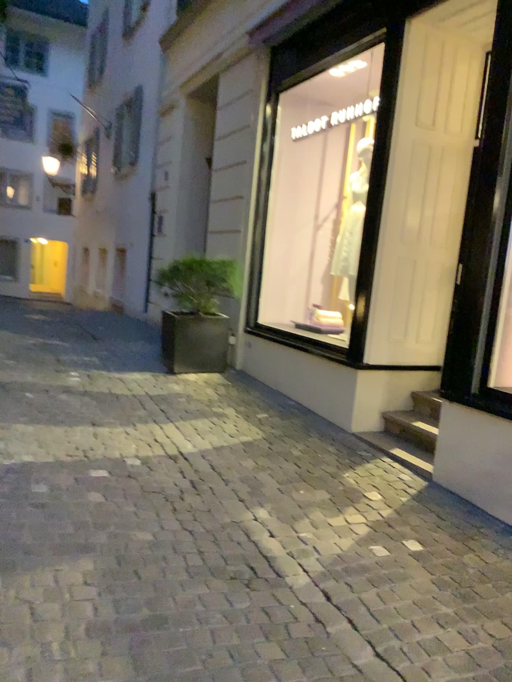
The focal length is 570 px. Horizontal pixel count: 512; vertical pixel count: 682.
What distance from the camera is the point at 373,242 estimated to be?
4332mm

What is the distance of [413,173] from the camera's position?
4.40 m

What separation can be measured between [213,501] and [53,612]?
1.23m

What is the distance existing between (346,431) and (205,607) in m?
2.49

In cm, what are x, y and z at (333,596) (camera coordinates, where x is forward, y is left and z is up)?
(234, -32, -109)

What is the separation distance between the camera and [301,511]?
10.0 ft

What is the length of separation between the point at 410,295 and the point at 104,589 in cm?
332

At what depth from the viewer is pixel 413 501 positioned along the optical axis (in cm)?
328

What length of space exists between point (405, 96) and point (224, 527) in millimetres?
3393

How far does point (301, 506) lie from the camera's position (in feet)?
10.2

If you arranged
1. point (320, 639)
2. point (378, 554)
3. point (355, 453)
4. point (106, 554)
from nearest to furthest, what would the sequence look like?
point (320, 639), point (106, 554), point (378, 554), point (355, 453)

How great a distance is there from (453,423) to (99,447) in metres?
2.20

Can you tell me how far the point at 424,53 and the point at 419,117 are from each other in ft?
1.51

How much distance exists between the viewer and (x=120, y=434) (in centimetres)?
385

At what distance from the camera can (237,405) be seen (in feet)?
16.3

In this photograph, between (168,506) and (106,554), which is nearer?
(106,554)

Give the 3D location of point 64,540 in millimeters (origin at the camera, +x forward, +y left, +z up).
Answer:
(2391, 808, -878)

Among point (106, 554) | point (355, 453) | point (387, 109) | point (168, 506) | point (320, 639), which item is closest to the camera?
point (320, 639)

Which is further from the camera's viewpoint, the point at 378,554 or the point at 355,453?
the point at 355,453

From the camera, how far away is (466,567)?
2631 mm

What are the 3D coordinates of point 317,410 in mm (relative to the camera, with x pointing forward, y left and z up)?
(4711, -519, -640)

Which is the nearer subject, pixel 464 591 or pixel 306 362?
pixel 464 591

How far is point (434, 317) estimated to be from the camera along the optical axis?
15.7ft
